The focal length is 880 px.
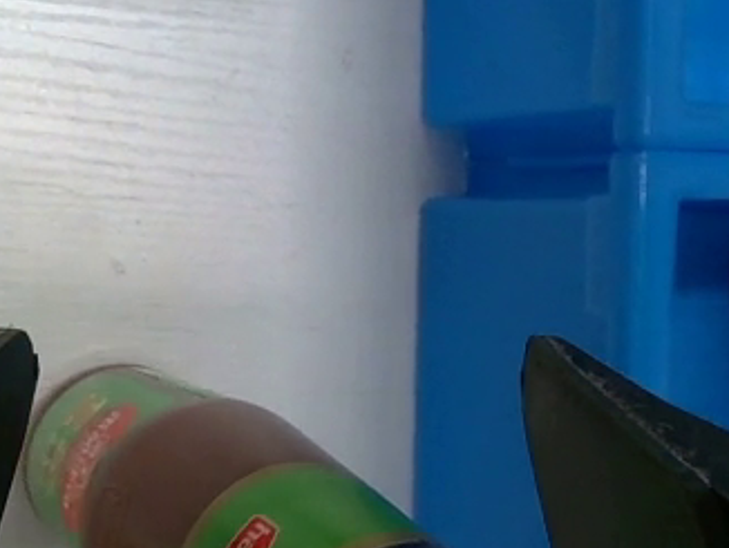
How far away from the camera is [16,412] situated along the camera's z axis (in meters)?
0.141

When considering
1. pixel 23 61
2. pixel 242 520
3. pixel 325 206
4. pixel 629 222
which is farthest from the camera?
pixel 325 206

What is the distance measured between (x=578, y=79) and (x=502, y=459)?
0.358 feet

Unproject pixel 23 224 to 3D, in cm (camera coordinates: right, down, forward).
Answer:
(-9.6, -1.4, 24.0)

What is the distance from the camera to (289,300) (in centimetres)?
28.1

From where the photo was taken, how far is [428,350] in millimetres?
295

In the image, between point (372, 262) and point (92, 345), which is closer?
point (92, 345)

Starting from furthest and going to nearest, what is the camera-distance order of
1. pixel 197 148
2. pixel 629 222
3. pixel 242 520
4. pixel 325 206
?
pixel 325 206 > pixel 197 148 > pixel 629 222 > pixel 242 520

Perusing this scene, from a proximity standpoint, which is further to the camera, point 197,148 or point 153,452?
point 197,148

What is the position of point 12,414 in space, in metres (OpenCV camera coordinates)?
(-0.057, 0.023, 0.138)

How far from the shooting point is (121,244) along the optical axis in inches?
9.99

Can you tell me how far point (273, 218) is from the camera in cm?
27.6

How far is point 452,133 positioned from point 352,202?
45 mm

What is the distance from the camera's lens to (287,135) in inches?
10.85

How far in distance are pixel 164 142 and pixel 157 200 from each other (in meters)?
0.017

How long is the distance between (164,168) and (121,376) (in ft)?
0.209

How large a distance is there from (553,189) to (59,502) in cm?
15.4

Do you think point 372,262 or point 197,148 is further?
point 372,262

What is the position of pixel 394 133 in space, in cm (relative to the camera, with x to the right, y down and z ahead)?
(1.0, -4.7, 29.4)

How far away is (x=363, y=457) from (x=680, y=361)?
0.145 m

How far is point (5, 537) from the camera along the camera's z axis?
24.5cm

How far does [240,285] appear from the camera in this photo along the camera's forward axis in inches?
10.73

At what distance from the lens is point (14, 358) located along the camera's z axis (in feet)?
0.460
